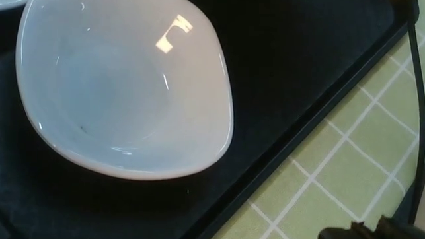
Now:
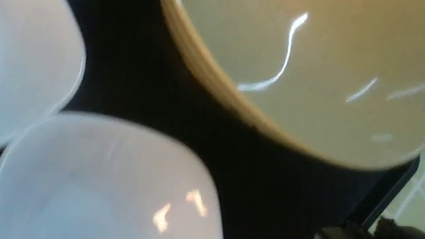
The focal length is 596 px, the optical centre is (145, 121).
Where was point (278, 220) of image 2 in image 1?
[283, 65]
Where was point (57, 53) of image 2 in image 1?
out of view
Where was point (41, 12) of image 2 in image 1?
out of view
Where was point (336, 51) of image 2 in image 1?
out of view
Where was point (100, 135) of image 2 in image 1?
out of view
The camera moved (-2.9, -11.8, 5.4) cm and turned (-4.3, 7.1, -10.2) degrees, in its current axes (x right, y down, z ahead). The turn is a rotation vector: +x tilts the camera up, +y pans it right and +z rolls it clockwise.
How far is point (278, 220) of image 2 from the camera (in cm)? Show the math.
In image 1: (283, 65)
Lens distortion: small
Corrected for the turn = (283, 65) rotated by (4.3, -7.1, 10.2) degrees = (220, 40)
Parallax in y = 40 - 220 = -180 px
Pixels from centre = 40 - 121 = -81 px
Depth = (focal length * move down - pixels from centre * move ahead) / parallax = (596 * (-11.8) - (-81) * 5.4) / (-180) = (-7032.8 - (-437.4)) / (-180) = -6595.4 / (-180) = 36.6 cm
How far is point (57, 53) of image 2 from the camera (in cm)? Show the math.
In image 1: out of view, so can't triangulate
Estimated depth ~ 29.7 cm
